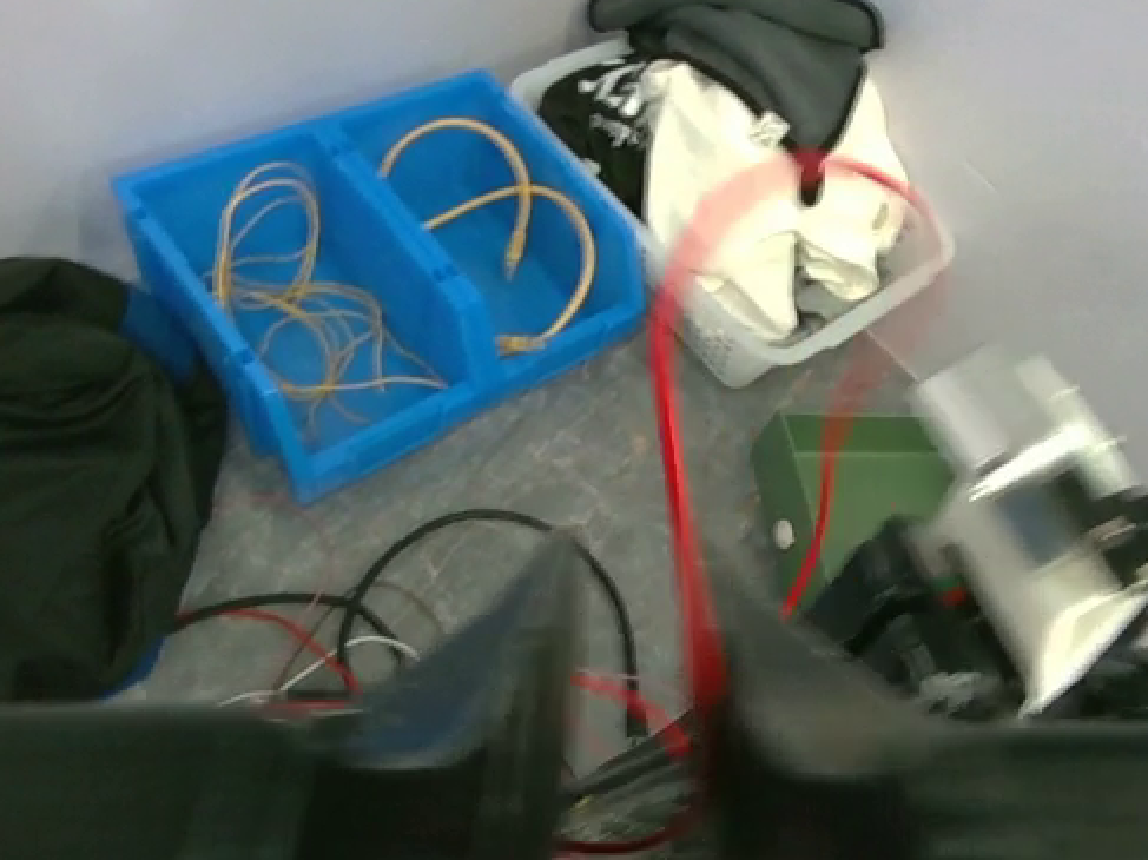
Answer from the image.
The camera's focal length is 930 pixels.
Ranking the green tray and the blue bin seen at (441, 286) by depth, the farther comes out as the green tray.
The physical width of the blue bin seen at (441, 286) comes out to 12.2 inches.
